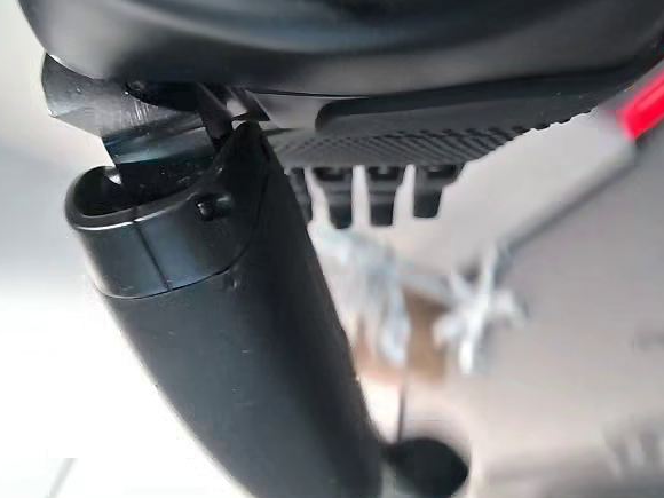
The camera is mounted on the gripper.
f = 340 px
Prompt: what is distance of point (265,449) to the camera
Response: around 3.3 inches

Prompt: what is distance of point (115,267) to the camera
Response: around 2.5 inches

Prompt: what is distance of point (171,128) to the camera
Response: around 2.4 inches

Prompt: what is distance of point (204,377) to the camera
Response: around 2.9 inches

